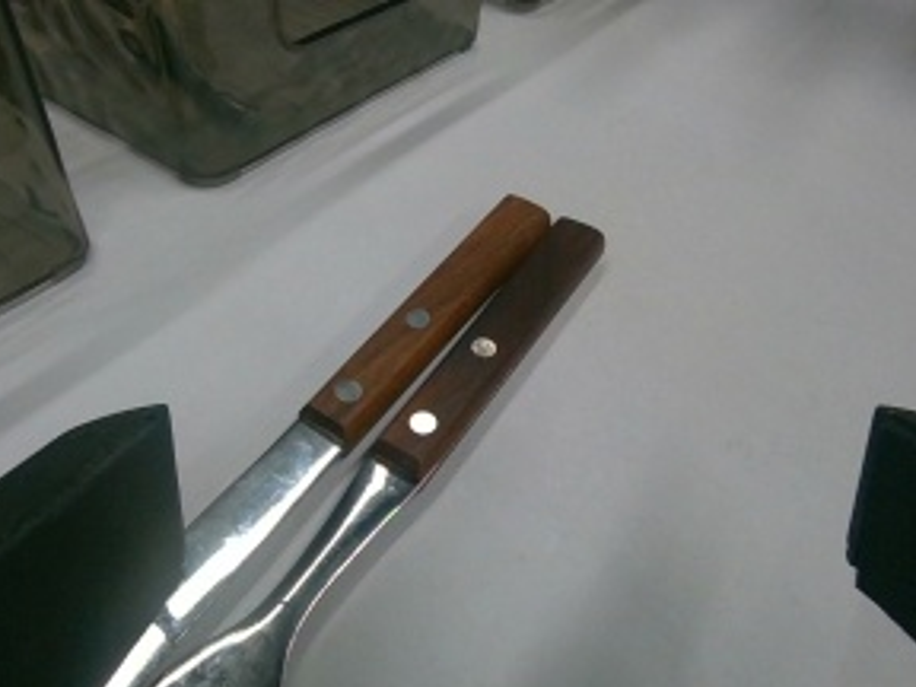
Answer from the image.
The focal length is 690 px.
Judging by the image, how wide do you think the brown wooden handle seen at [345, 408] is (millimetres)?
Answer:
14 millimetres.
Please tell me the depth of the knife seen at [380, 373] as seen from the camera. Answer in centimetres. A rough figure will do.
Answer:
15 centimetres.
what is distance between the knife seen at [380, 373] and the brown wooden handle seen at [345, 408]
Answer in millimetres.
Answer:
12 millimetres.
